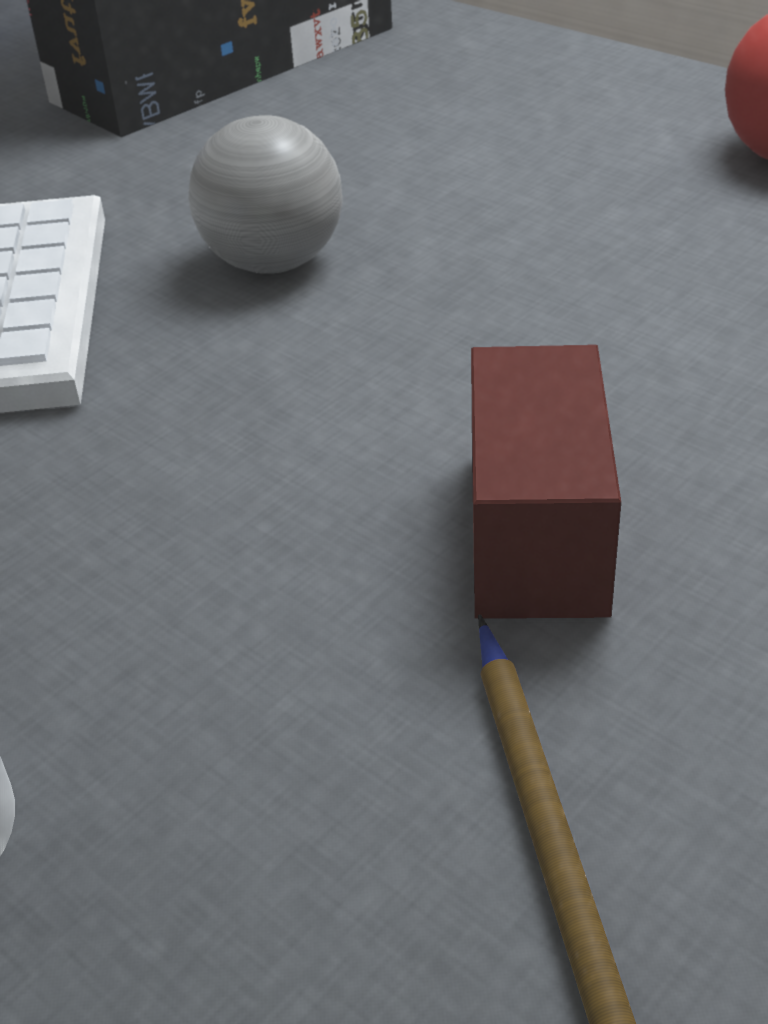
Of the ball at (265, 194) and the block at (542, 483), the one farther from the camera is the ball.
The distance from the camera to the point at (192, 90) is 24 inches.
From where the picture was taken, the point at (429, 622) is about 14 inches away.
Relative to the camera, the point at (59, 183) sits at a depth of 22 inches.
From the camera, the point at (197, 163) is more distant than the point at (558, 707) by 6 inches.
